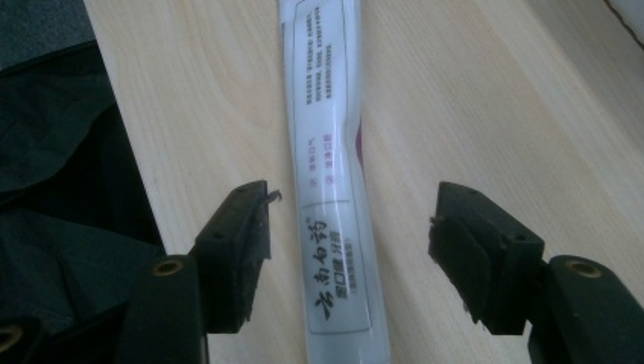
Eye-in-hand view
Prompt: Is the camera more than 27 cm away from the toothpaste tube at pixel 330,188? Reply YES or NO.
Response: NO

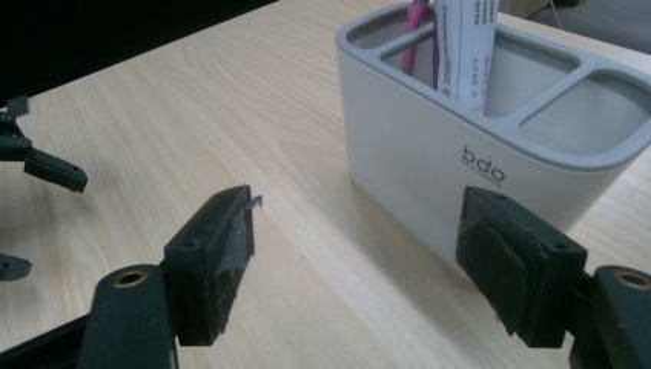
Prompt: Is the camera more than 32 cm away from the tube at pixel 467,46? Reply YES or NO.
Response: NO

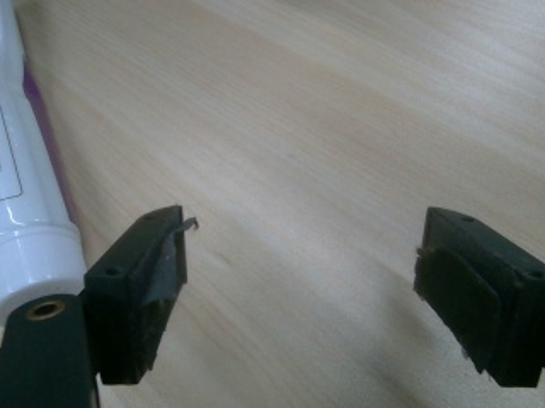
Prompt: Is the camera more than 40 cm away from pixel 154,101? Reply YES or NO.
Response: NO

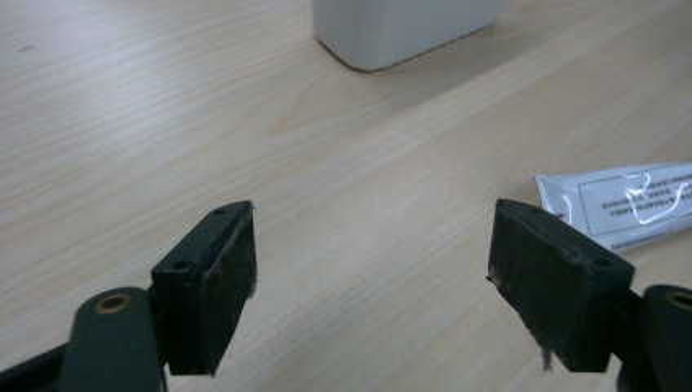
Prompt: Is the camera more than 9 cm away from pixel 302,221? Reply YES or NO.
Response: YES

